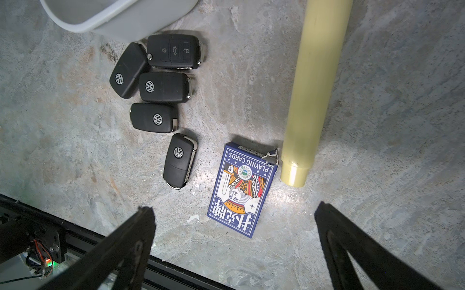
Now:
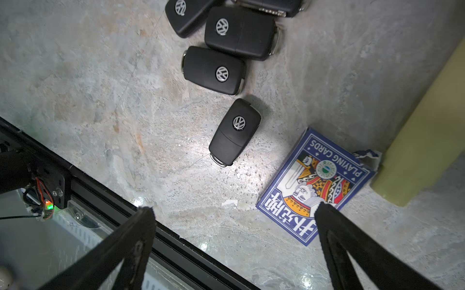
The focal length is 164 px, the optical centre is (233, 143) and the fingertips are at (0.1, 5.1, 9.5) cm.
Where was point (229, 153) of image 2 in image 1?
[178, 178]
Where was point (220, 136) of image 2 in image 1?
[168, 166]
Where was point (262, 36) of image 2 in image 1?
[177, 87]
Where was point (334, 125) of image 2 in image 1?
[248, 136]
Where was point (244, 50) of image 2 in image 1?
[168, 99]
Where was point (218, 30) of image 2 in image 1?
[147, 89]
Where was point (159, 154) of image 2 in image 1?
[131, 192]
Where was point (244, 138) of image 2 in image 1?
[185, 163]
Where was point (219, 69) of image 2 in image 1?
[155, 116]
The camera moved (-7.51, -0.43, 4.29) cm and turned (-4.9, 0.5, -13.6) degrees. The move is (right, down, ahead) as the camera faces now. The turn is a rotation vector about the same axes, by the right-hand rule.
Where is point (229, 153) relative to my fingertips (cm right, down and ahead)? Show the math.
Same point in image 1: (178, 178)
Lens distortion: small
Corrected for the turn = (178, 178) rotated by (4.9, -0.5, 13.6) degrees = (172, 150)
Parallax in x = 172 − 229 = -57 px
Pixels from centre = 172 − 233 = -61 px
Depth = (focal length × move right − pixels from centre × move ahead) / parallax = (164 × (-7.51) − (-61) × 4.29) / (-57) = (-1231.64 − (-261.69)) / (-57) = -969.95 / (-57) = 17.0 cm
Right of the camera = (x − centre x) × depth / focal length = (229 − 233) × 17.0 / 164 = -0.4 cm
Down from the camera = (y − centre y) × depth / focal length = (153 − 143) × 17.0 / 164 = 1.0 cm
Offset = (right, down, depth) − fingertips = (-0.4, 1.0, 17.0) − (0.1, 5.1, 9.5) = (-0.5, -4.1, 7.5) cm
Would the fingertips close on that exact spot? no
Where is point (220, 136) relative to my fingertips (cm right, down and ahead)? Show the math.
Same point in image 1: (168, 166)
Lens distortion: small
Corrected for the turn = (168, 166) rotated by (4.9, -0.5, 13.6) degrees = (165, 136)
Parallax in x = 165 − 220 = -55 px
Pixels from centre = 165 − 233 = -68 px
Depth = (focal length × move right − pixels from centre × move ahead) / parallax = (164 × (-7.51) − (-68) × 4.29) / (-55) = (-1231.64 − (-291.72)) / (-55) = -939.92 / (-55) = 17.1 cm
Right of the camera = (x − centre x) × depth / focal length = (220 − 233) × 17.1 / 164 = -1.4 cm
Down from the camera = (y − centre y) × depth / focal length = (136 − 143) × 17.1 / 164 = -0.7 cm
Offset = (right, down, depth) − fingertips = (-1.4, -0.7, 17.1) − (0.1, 5.1, 9.5) = (-1.5, -5.8, 7.6) cm
Would the fingertips close on that exact spot? no
